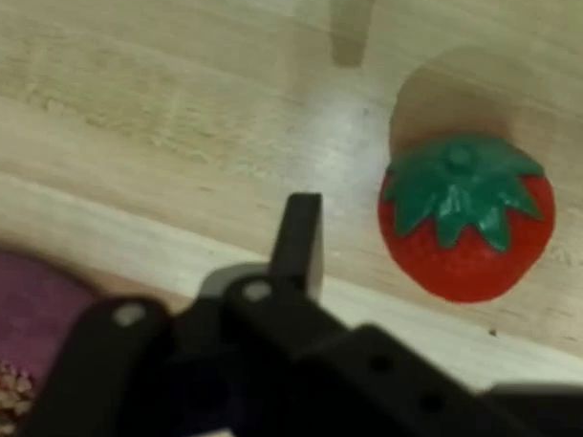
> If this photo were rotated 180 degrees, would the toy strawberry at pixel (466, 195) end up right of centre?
no
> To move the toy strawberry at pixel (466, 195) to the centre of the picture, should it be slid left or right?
left
